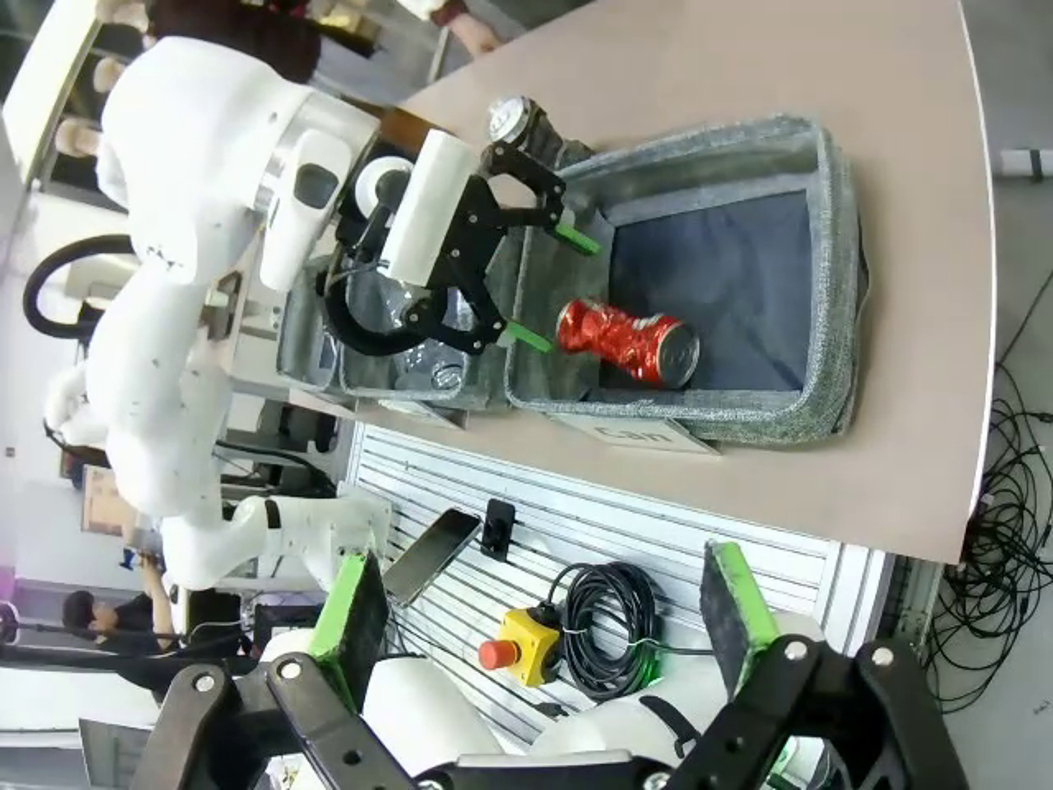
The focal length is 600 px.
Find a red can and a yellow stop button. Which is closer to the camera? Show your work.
Red can: at (629, 339), depth ≈ 45.7 cm
Yellow stop button: at (524, 639), depth ≈ 70.1 cm
Depths: 45.7 < 70.1
Closer to the camera: red can
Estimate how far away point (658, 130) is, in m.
0.54
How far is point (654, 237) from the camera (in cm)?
52.4
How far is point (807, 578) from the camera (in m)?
0.52
